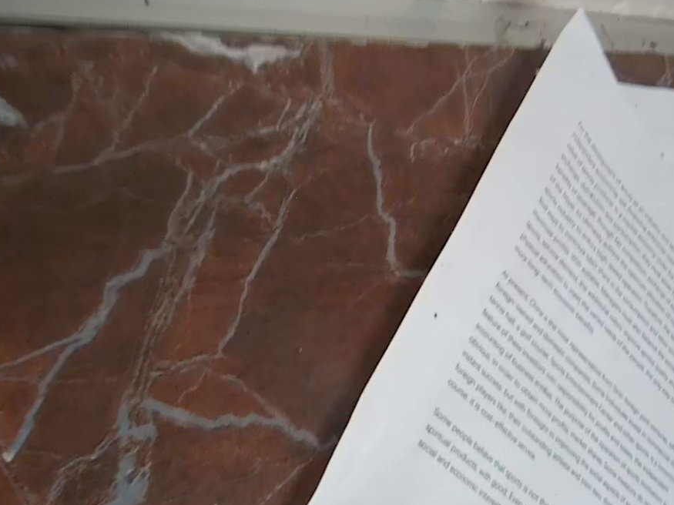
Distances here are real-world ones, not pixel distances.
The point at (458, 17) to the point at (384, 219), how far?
roughly 10.7cm
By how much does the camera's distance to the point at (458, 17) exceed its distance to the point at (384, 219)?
4.7cm.
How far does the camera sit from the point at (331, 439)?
I'd estimate 17.7cm.
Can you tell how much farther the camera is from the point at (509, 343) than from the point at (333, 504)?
Roughly 4.7cm.
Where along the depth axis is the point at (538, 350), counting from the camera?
22.8cm or so.
